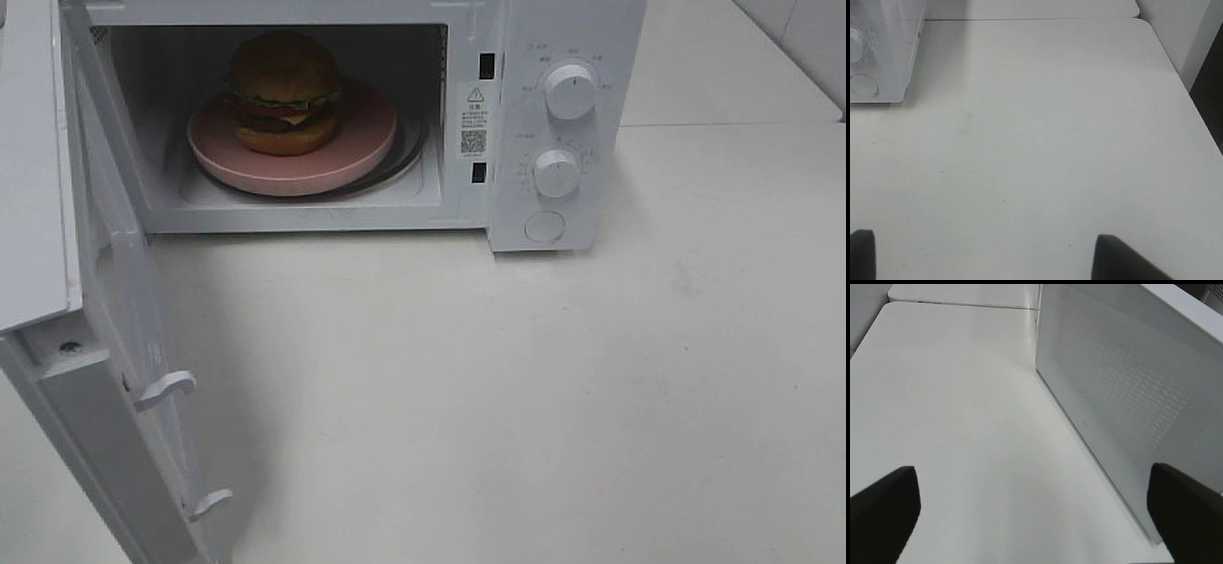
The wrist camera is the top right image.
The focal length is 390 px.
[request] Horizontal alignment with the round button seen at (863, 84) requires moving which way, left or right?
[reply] Easy: left.
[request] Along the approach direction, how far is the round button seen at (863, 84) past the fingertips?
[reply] 39.5 cm from the fingertips.
